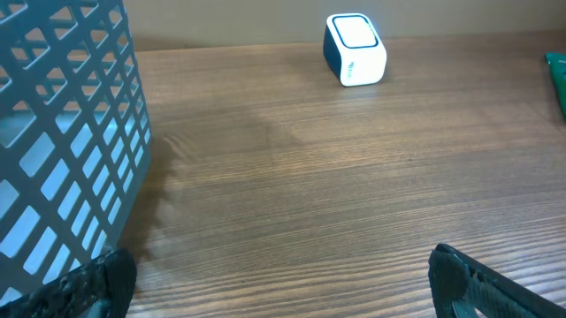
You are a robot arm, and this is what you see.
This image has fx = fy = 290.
Measured only along the gripper's pointing direction, how far away from the fingertips is the large grey plastic basket seen at [75, 135], in mm?
111 millimetres
Which way should you move, and how far in each direction, so you point directly at the large grey plastic basket seen at [75, 135], in mm?
Left 143 millimetres and up 1 millimetre
